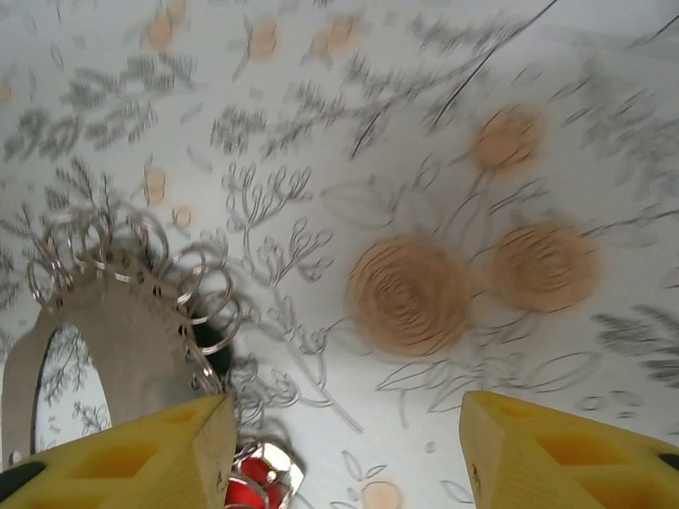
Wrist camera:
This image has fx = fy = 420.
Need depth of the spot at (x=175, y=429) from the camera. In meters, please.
Approximately 0.073 meters.
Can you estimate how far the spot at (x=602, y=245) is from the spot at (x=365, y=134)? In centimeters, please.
My estimate is 7.9 centimeters.
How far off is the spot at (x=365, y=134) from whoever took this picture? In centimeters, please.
Close to 13.8 centimeters.
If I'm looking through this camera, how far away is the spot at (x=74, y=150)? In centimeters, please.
Maybe 17.7 centimeters.
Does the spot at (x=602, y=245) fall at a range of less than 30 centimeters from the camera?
yes
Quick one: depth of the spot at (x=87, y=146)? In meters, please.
Estimated at 0.175 meters.
